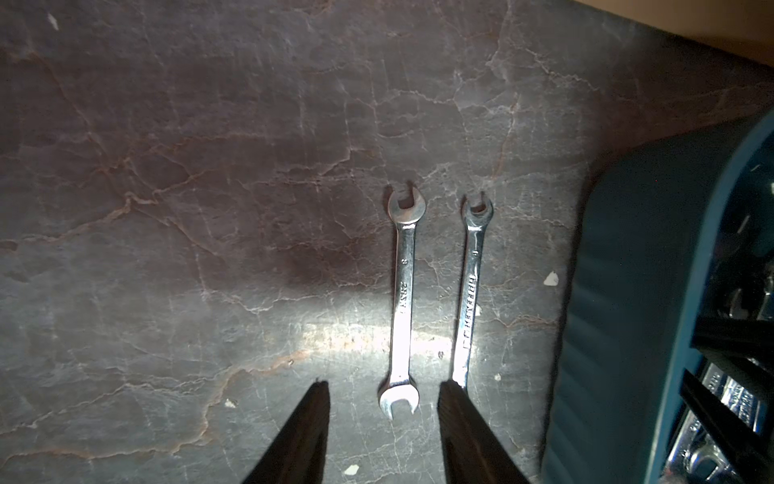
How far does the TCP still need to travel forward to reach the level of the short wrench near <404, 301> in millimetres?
Approximately 55 millimetres
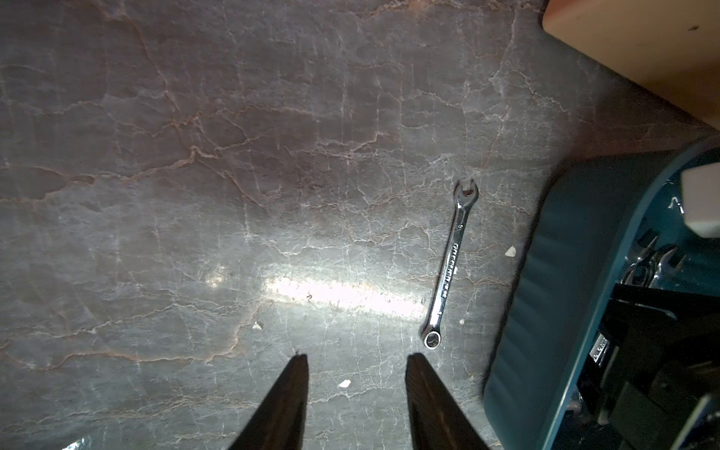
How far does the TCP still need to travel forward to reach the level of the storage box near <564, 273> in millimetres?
Approximately 64 millimetres
